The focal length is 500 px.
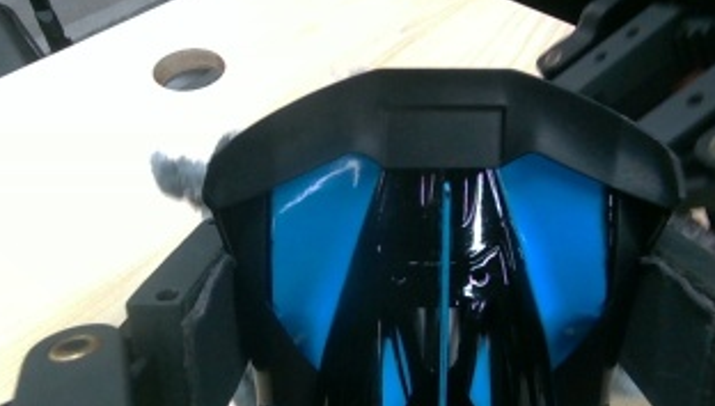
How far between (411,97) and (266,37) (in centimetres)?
34.6

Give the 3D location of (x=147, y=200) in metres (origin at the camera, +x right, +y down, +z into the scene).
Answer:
(-0.116, -0.001, 0.280)

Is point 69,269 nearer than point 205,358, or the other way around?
point 205,358

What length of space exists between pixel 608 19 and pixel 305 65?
25.5cm

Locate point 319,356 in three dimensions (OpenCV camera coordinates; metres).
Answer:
(-0.005, 0.022, 0.071)

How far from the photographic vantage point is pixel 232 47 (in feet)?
1.224

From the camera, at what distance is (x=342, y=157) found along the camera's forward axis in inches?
2.74

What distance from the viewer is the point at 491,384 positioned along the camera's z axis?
0.224ft

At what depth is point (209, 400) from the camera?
6.8 centimetres

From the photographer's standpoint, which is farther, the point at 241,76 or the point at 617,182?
the point at 241,76

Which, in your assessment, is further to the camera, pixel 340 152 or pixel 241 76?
pixel 241 76

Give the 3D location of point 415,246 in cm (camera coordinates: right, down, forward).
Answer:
(0.8, 0.6, 6.8)

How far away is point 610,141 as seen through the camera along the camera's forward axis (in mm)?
64

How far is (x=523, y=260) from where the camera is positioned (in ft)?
0.220

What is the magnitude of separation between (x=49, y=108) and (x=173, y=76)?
3.15 inches

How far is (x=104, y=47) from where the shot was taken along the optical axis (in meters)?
0.369

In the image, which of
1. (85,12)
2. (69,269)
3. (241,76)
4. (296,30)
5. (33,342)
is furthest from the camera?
(85,12)

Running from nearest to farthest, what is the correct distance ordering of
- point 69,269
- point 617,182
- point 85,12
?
point 617,182 → point 69,269 → point 85,12

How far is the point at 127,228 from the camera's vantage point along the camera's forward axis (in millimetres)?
268

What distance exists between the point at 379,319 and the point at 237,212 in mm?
25

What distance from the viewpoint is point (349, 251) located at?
7.0cm

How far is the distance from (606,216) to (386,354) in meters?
0.036
